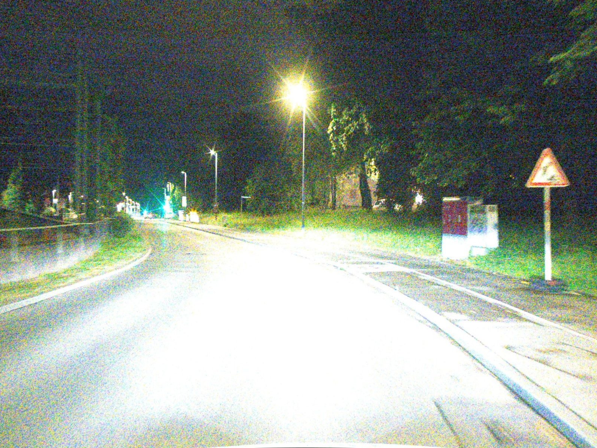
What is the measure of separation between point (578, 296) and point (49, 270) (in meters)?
10.2

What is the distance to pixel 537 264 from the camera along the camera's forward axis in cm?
1427

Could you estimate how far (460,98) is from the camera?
1754 cm

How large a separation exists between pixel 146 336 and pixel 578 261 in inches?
402

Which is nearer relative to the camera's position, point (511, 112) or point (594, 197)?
point (511, 112)

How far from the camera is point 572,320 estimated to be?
823cm

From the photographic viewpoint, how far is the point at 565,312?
8220 millimetres

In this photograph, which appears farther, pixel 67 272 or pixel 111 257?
pixel 111 257

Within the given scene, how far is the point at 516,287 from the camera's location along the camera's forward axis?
12.0 m

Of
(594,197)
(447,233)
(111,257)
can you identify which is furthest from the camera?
(594,197)

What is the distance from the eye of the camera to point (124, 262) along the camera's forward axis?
15.6 meters

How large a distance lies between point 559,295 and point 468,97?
7457mm

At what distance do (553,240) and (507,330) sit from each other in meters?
10.1

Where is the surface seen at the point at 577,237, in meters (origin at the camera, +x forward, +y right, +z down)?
(16.11, 7.49, 0.35)

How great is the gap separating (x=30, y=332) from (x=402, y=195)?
33.6 metres

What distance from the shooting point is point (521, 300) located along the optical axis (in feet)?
33.1

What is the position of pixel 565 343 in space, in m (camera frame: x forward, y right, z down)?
(6.79, 3.02, 1.29)

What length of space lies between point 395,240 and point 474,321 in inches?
642

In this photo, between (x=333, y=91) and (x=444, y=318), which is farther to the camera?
(x=333, y=91)

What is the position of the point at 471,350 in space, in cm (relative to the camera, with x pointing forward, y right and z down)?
(694, 199, 139)

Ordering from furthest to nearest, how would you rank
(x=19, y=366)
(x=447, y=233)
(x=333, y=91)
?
1. (x=333, y=91)
2. (x=447, y=233)
3. (x=19, y=366)

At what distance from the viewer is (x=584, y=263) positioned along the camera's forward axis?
12.8 m

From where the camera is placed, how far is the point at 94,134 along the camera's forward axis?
23.1 m
